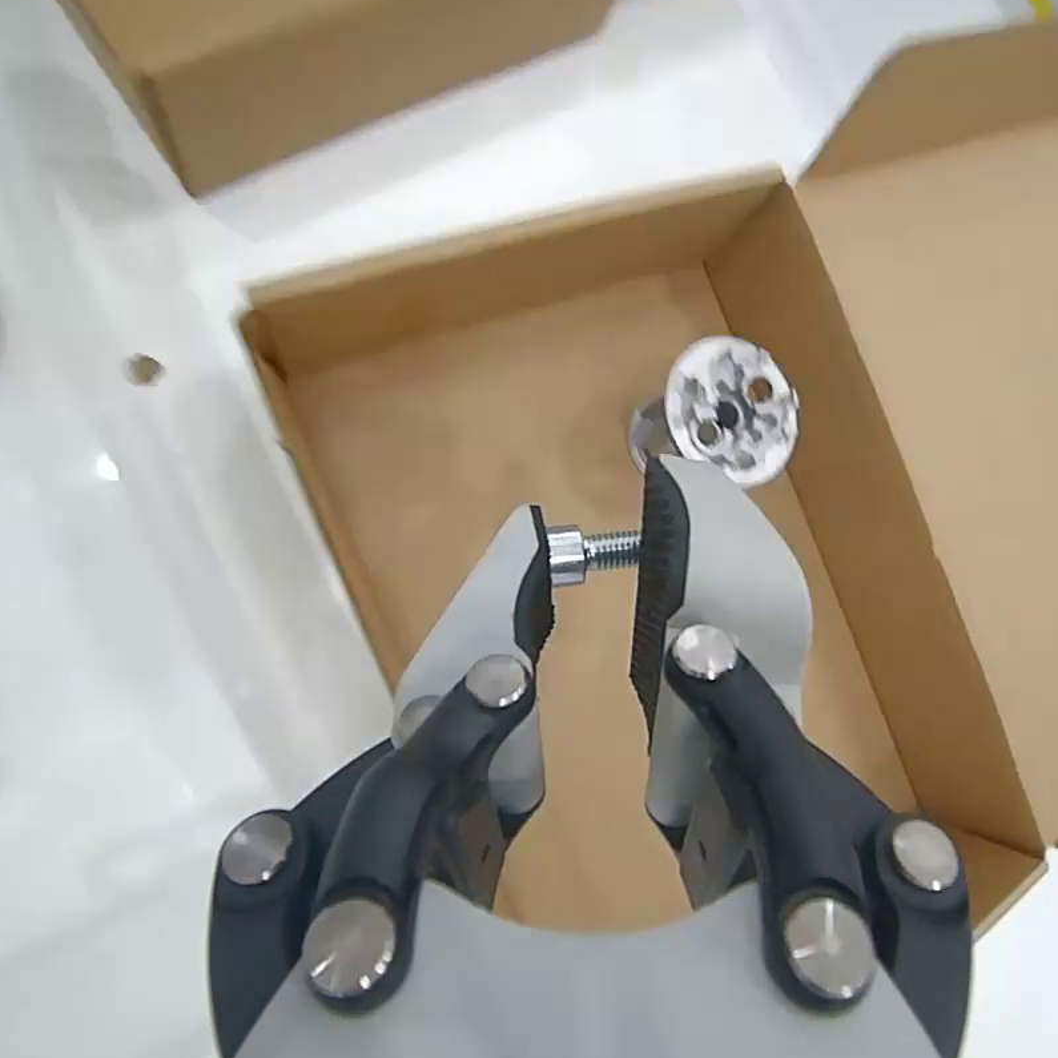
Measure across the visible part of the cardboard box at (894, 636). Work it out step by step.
True size ≈ 32.2 cm
Edges: (726, 181), (997, 912)
Size in pixels = sqrt((997 - 726)^2 + (912 - 181)^2) = 780 px
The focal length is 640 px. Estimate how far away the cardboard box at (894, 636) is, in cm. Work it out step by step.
Distance = focal length * true size / size in pixels = 640 * 32.2 / 780 = 26.4 cm
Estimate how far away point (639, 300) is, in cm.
30.4
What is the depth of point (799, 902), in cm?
5.7
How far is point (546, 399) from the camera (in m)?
0.29
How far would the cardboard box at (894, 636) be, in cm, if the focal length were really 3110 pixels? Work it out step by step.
Distance = focal length * true size / size in pixels = 3110 * 32.2 / 780 = 128.4 cm
